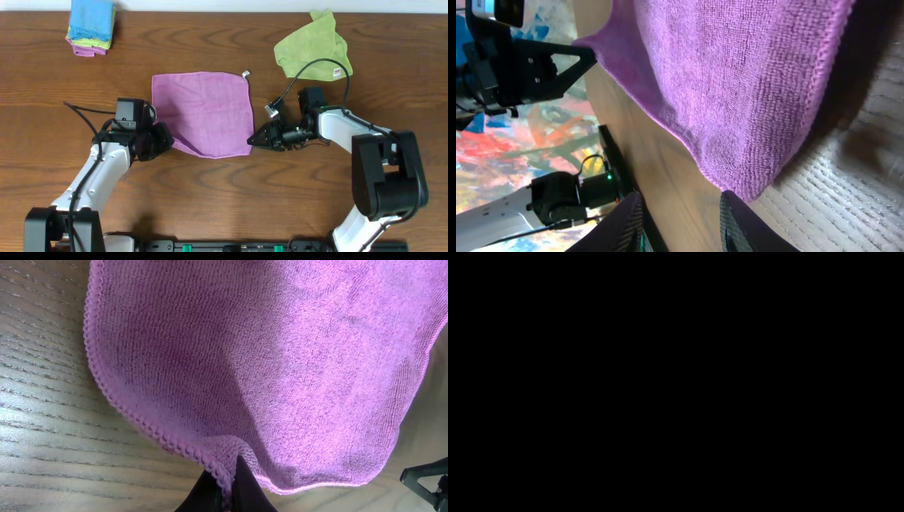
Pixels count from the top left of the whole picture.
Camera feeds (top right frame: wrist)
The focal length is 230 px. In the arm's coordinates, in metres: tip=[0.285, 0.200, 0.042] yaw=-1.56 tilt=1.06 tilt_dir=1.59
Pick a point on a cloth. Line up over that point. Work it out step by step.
Cloth: at (743, 183)
Where the gripper would land: (742, 181)
Error right in the image: about 0.000 m
Error up in the image: about -0.001 m
Image right, in the arm's axes = (cos(yaw), sin(yaw)) = (cos(-1.56), sin(-1.56)) = (0.011, -1.000)
Image up, in the arm's axes = (-sin(yaw), cos(yaw)) = (1.000, 0.011)
Move = error right * image right + error up * image up = 0.000 * (0.011, -1.000) + (-0.001) * (1.000, 0.011) = (-0.001, 0.000) m
Goal = tip + move = (0.285, 0.200) + (-0.001, 0.000) = (0.284, 0.200) m
Distance to move = sqrt((-0.001)^2 + 0.000^2) = 0.001 m
Already lined up (within 0.02 m)? 0.001 < 0.02, so yes
